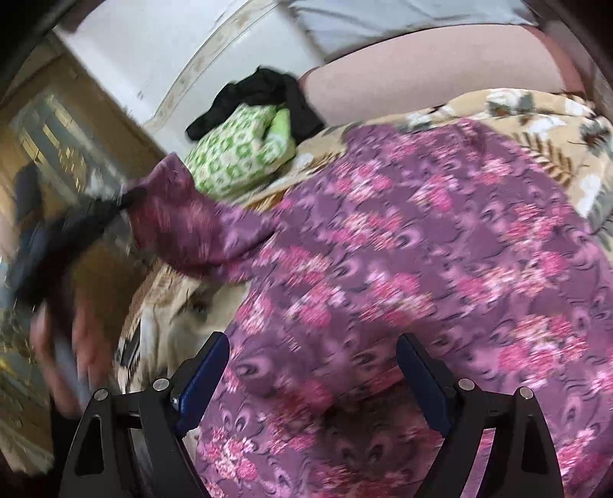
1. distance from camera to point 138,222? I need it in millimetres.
190 mm
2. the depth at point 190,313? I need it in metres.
0.363 m
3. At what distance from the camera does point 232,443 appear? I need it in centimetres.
18.1 cm
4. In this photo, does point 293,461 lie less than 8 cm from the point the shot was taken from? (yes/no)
no
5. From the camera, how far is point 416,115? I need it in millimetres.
362 mm
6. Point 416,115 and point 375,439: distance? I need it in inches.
20.4 in
